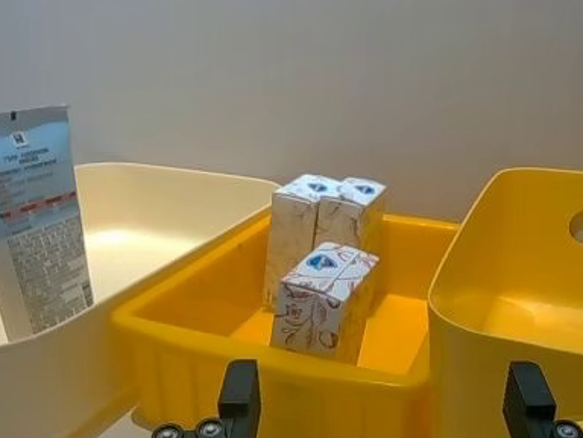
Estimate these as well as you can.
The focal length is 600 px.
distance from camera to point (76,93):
65.5 cm
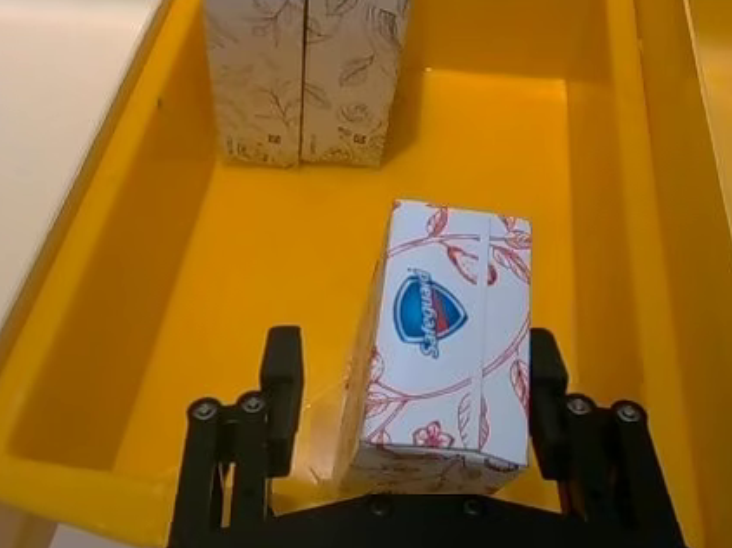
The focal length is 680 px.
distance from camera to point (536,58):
31.4 cm
